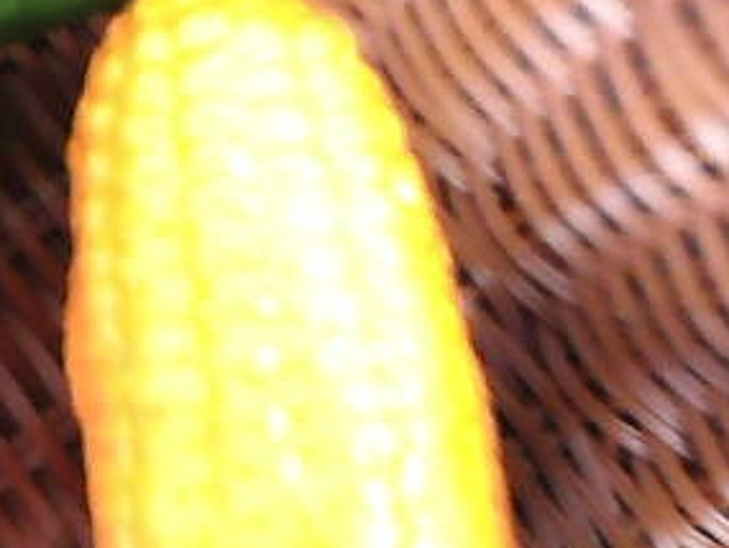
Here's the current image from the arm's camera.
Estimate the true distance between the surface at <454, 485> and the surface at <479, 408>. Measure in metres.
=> 0.013 m.
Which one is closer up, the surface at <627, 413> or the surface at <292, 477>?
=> The surface at <292, 477>.
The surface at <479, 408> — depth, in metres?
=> 0.131 m.
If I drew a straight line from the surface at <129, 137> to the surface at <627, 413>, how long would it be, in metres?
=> 0.081 m.
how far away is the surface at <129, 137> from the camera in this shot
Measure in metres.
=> 0.126 m.
